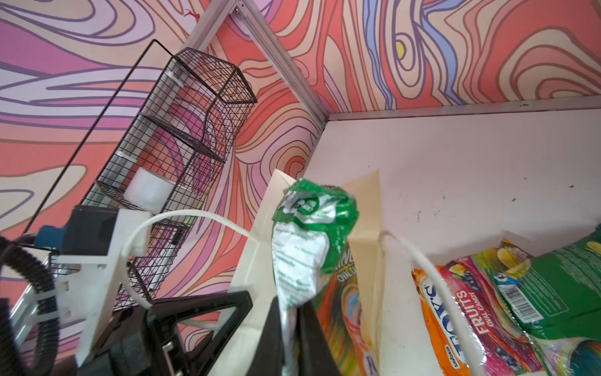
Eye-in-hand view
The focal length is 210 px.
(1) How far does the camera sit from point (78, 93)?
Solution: Approximately 0.332m.
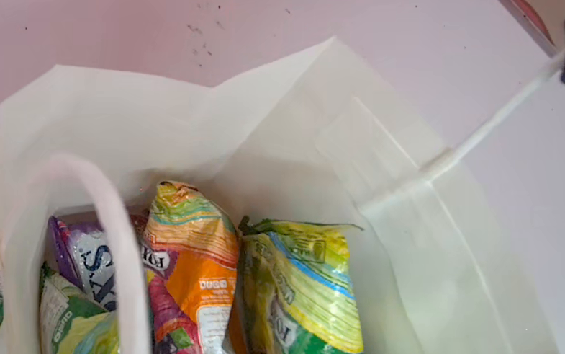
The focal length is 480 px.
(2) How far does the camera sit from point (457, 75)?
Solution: Approximately 0.559m.
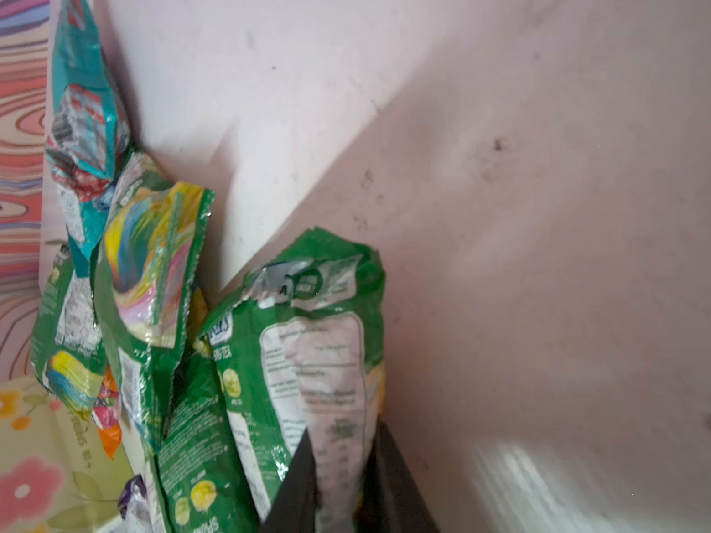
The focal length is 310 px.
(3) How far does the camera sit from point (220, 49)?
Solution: Approximately 0.137m.
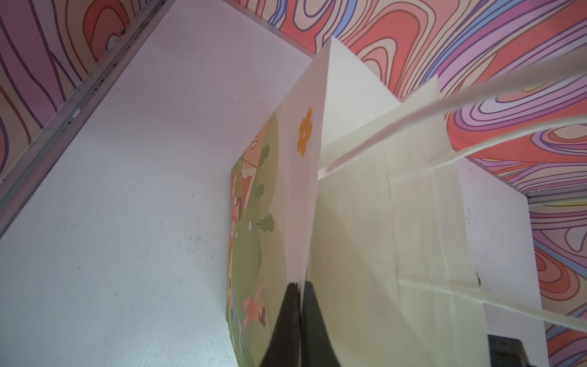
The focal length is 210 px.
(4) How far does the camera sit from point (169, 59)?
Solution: Approximately 0.349m.
